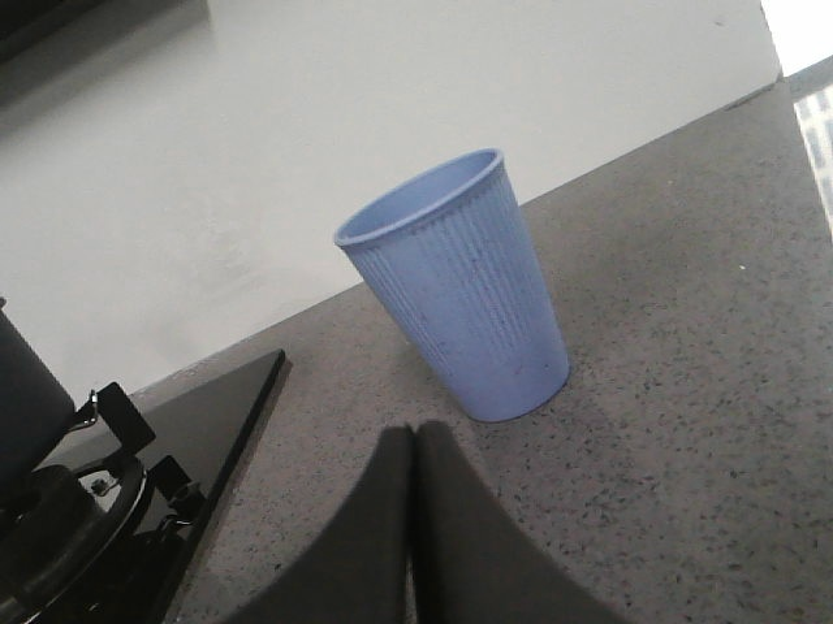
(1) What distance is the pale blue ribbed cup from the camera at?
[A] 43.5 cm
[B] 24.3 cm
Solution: [B] 24.3 cm
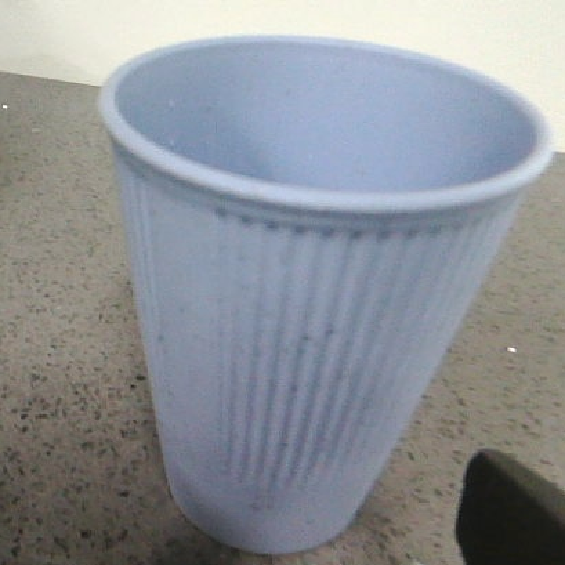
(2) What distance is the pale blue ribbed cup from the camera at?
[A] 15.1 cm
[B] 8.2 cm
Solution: [A] 15.1 cm
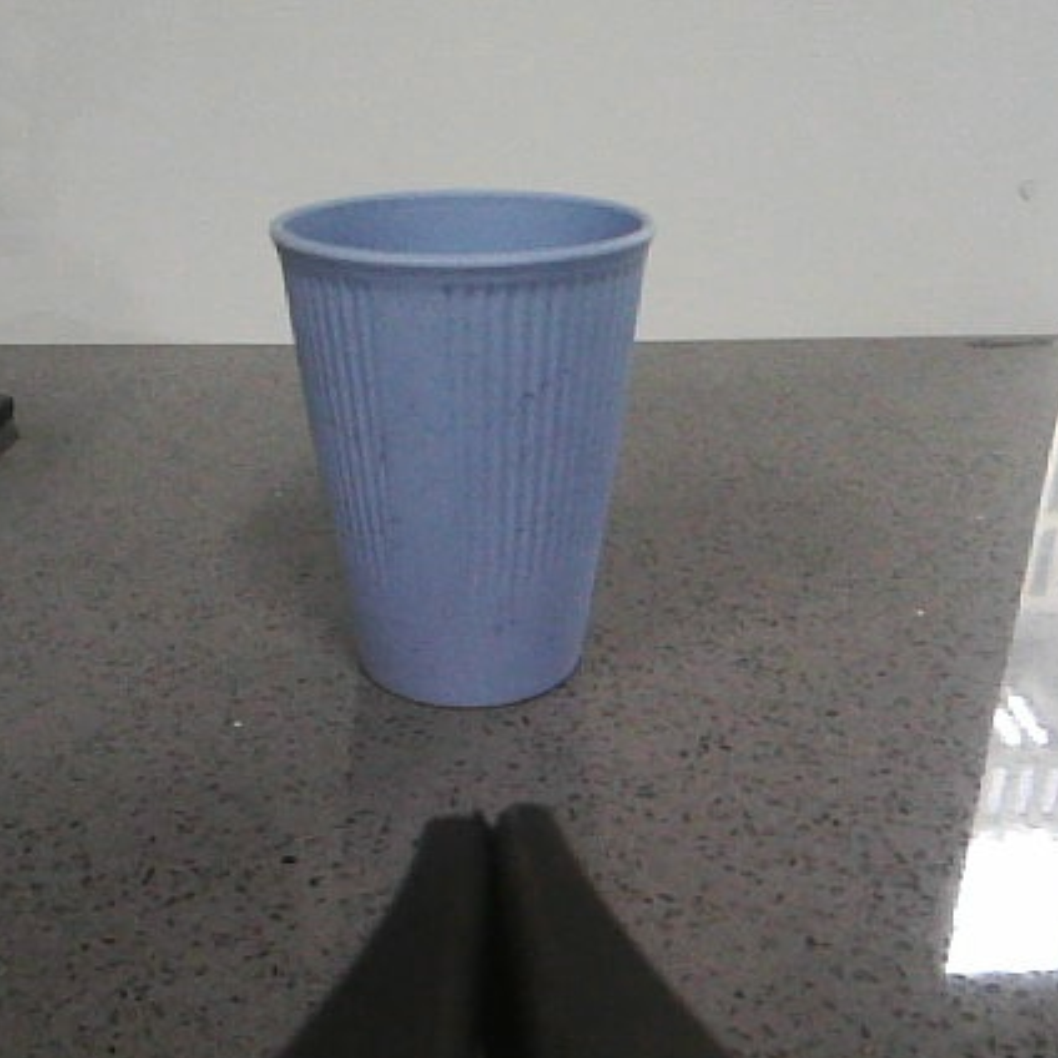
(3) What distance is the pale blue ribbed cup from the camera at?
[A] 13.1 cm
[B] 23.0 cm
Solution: [B] 23.0 cm
